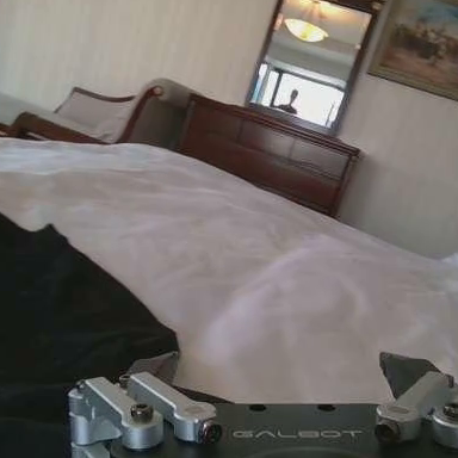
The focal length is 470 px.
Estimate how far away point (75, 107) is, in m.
3.610
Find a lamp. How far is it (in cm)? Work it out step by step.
Location: (302, 29)
Edges: (295, 35), (322, 16)
Size in the image = √((322 − 295)² + (35 − 16)²) = 33 px
Real size ≈ 21.8 cm
Depth = focal length × real size / size in the image = 470 × 21.8 / 33 = 310.5 cm
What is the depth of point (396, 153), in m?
3.209
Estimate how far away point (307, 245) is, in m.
0.859
